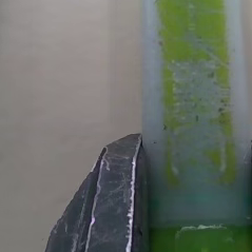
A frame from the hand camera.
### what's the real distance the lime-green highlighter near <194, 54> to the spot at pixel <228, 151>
Roughly 2.2 cm in a straight line.

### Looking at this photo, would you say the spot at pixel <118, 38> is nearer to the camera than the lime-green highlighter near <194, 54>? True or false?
false

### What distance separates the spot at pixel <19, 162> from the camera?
Roughly 10.8 cm from the viewpoint.

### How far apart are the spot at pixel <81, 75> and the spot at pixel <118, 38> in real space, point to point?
1.4 cm or so.

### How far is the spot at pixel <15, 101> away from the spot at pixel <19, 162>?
Approximately 1.6 cm.

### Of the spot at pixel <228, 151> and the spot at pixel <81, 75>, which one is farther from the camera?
I'd go with the spot at pixel <81, 75>.

